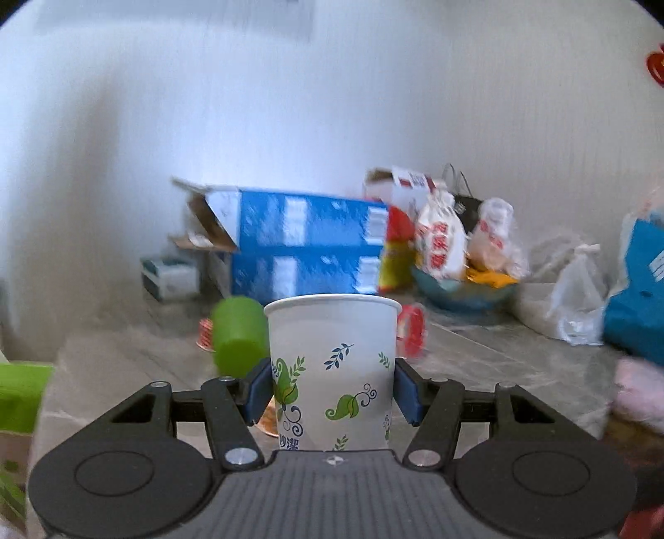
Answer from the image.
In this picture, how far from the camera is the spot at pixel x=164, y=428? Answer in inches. approx. 2.5 inches
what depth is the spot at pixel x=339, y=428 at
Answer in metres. approx. 0.114 metres
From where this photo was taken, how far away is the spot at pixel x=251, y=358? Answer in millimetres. approx. 300 millimetres
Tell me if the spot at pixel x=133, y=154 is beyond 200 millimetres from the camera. yes
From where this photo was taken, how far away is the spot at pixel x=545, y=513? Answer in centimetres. approx. 3.4 centimetres
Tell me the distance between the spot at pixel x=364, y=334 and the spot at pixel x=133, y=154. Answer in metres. approx. 0.688 metres
